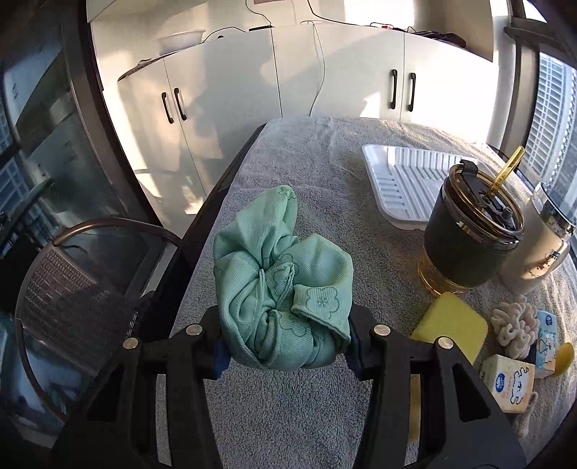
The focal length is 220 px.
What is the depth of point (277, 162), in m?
0.39
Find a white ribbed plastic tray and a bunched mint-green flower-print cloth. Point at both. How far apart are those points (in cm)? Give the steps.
White ribbed plastic tray: at (404, 177), depth ≈ 32.4 cm
Bunched mint-green flower-print cloth: at (285, 277), depth ≈ 9.1 cm
Difference across the image ≈ 22.3 cm
Depth difference = 32.4 - 9.1 = 23.3 cm
Straight-line distance = sqrt(difference across the image^2 + depth difference^2) = sqrt(22.3^2 + 23.3^2) = 32.3 cm
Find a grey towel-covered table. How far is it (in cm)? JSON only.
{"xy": [313, 163], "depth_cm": 37.2}
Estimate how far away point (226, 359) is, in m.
0.07
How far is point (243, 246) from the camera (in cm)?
9.7
